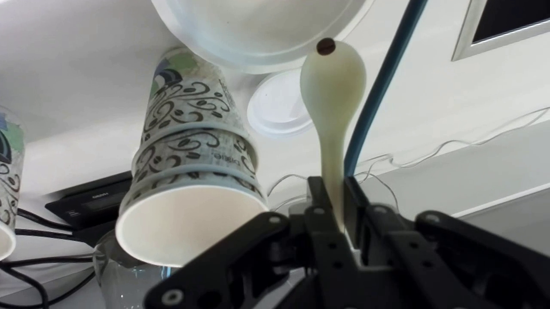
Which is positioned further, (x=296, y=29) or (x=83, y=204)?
(x=83, y=204)

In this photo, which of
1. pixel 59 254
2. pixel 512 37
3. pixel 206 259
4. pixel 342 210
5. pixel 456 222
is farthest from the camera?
pixel 59 254

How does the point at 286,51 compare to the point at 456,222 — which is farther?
the point at 286,51

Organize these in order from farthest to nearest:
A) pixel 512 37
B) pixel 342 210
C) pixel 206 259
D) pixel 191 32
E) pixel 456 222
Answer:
pixel 512 37 → pixel 191 32 → pixel 342 210 → pixel 456 222 → pixel 206 259

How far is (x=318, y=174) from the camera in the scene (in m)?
0.473

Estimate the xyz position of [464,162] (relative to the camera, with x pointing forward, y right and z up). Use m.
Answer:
(0.540, 0.320, -0.009)

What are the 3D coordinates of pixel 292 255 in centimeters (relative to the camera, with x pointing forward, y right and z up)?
(12.3, 0.6, -3.8)

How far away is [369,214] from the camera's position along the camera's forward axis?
0.125 metres

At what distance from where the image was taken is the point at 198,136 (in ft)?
0.618

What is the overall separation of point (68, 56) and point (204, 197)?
177mm

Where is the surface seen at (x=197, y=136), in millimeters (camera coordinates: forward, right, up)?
(188, -47, 12)

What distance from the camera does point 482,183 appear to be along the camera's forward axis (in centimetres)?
53.3

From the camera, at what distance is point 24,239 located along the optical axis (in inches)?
16.54

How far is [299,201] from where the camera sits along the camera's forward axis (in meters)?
0.522

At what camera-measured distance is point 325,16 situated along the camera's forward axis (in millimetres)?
257

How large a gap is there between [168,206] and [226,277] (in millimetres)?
97

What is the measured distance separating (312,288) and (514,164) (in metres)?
0.601

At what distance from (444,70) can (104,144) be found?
0.388 metres

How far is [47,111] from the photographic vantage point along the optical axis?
0.282 m

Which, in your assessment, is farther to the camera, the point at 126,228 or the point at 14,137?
the point at 14,137

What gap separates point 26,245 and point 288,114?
1.326ft

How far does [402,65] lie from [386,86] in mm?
197

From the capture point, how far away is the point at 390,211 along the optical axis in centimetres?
12.8
